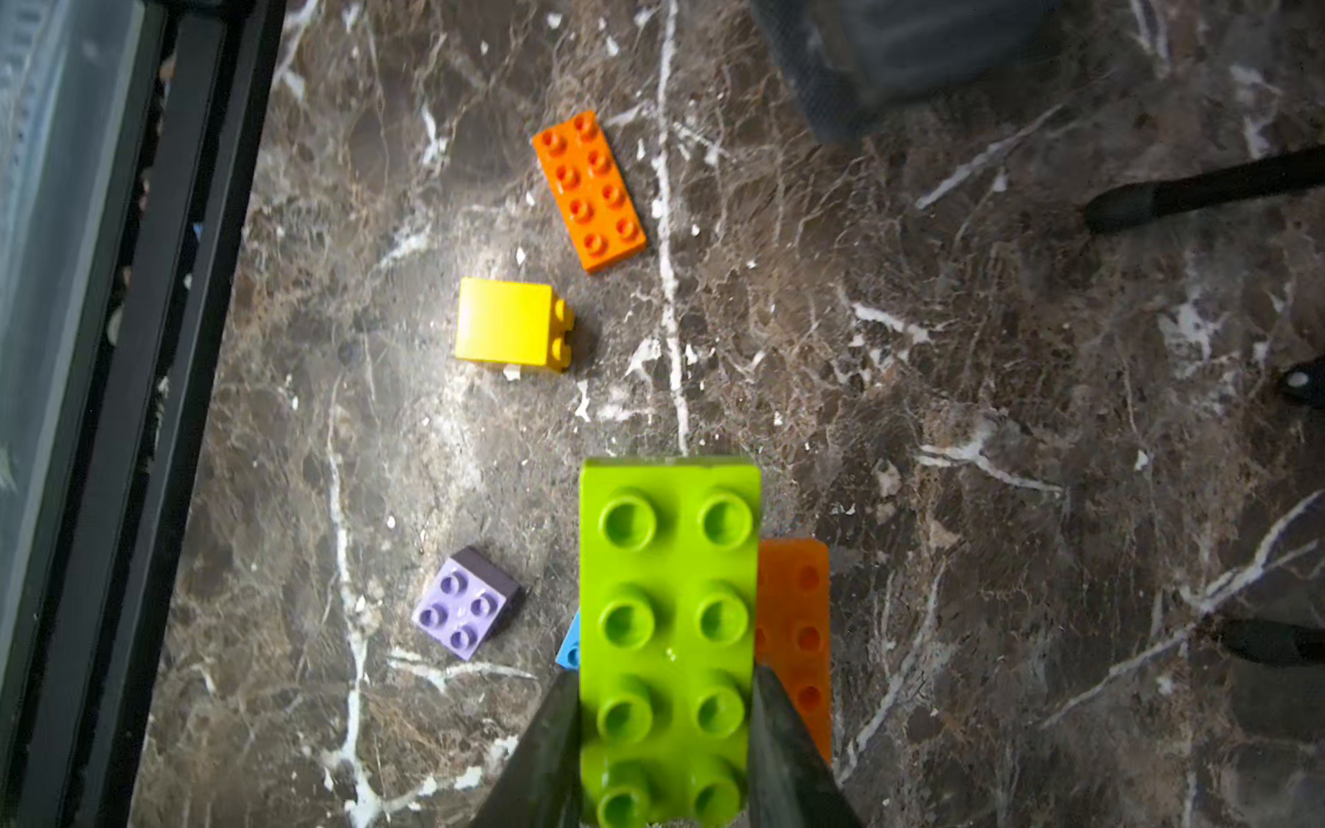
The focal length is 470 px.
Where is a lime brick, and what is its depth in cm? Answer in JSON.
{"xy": [669, 515], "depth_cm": 7.9}
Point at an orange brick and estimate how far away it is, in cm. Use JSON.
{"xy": [573, 148], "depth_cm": 21.8}
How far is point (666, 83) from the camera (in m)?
0.23
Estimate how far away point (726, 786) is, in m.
0.08
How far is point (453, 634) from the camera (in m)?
0.20
